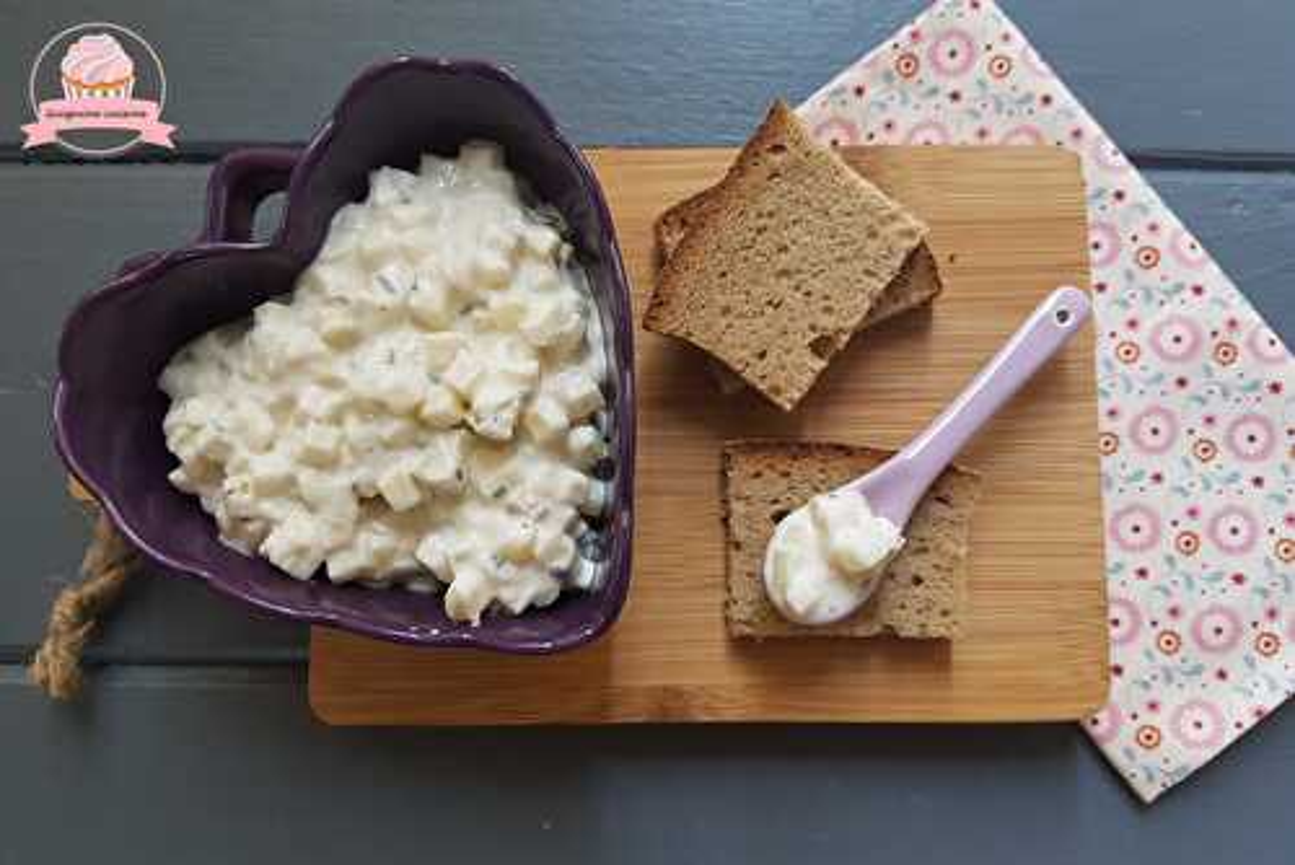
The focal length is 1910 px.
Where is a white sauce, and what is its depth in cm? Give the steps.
Position in the image: (407, 397)
Opposite edges: (278, 563), (547, 221)
Span in the image = √((547 - 278)² + (563 - 221)²) = 435 px
Real span ≈ 11.8 cm
Distance = focal length × real span / span in the image = 1910 × 11.8 / 435 = 51.8 cm
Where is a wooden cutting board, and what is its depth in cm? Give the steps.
Position in the image: (848, 405)
Opposite edges: (343, 723), (1081, 280)
Span in the image = √((1081 - 343)² + (723 - 280)²) = 861 px
Real span ≈ 26.2 cm
Distance = focal length × real span / span in the image = 1910 × 26.2 / 861 = 58.1 cm
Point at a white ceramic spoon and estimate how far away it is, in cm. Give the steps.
Position in the image: (915, 467)
Opposite edges: (780, 609), (1083, 293)
Span in the image = √((1083 - 780)² + (609 - 293)²) = 438 px
Real span ≈ 13.1 cm
Distance = focal length × real span / span in the image = 1910 × 13.1 / 438 = 57.1 cm
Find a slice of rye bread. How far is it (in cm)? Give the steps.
Position in the image: (783, 262)
Opposite edges: (721, 358), (845, 164)
Span in the image = √((845 - 721)² + (358 - 164)²) = 230 px
Real span ≈ 7.0 cm
Distance = focal length × real span / span in the image = 1910 × 7.0 / 230 = 58.1 cm
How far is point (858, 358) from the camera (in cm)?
58.6
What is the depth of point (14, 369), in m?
0.62
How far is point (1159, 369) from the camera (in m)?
0.61
